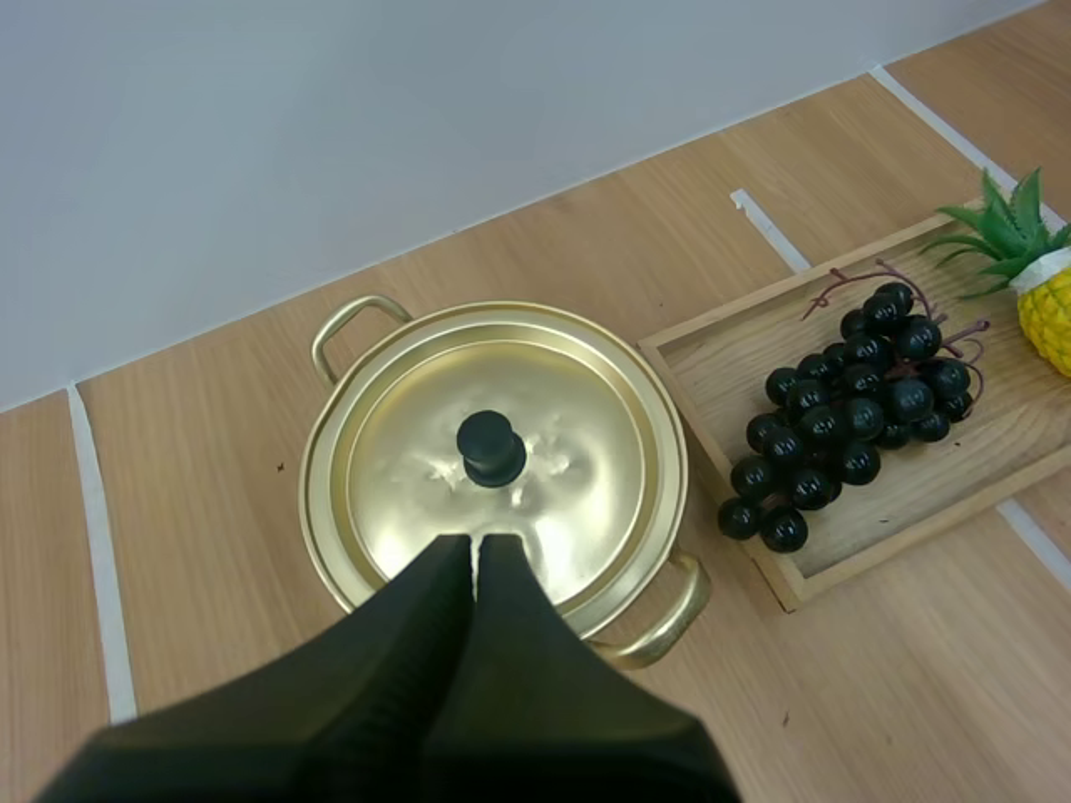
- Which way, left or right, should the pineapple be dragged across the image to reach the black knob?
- left
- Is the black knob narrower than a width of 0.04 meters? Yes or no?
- yes
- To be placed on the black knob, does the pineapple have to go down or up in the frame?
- down
